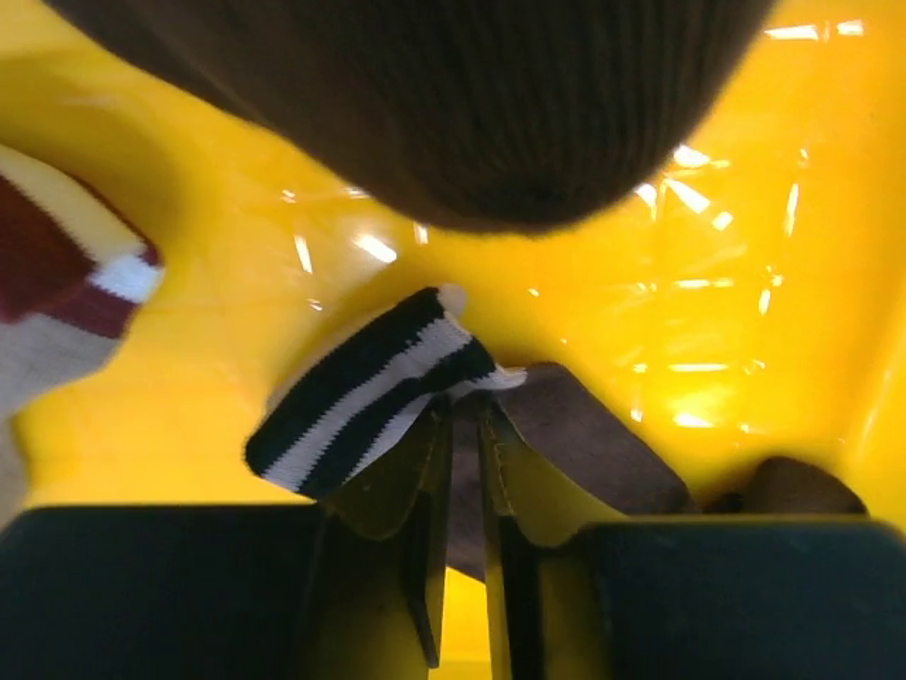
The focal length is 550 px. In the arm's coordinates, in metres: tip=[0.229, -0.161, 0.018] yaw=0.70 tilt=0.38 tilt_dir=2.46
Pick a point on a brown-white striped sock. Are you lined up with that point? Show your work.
Brown-white striped sock: at (79, 269)
Going straight down, the gripper lands at: (465, 403)
Gap right in the image ~ -0.070 m
Gap up in the image ~ 0.050 m
Image right, in the arm's axes = (cos(yaw), sin(yaw)) = (cos(0.70), sin(0.70)) = (0.765, 0.644)
Image up, in the arm's axes = (-sin(yaw), cos(yaw)) = (-0.644, 0.765)
Move = gap right * image right + gap up * image up = -0.070 * (0.765, 0.644) + 0.050 * (-0.644, 0.765) = (-0.086, -0.007) m
Target = tip + move = (0.229, -0.161) + (-0.086, -0.007) = (0.143, -0.168) m
Distance to move = sqrt((-0.086)**2 + (-0.007)**2) = 0.086 m
Lined up (within 0.02 m)? 0.086 >= 0.02, so no
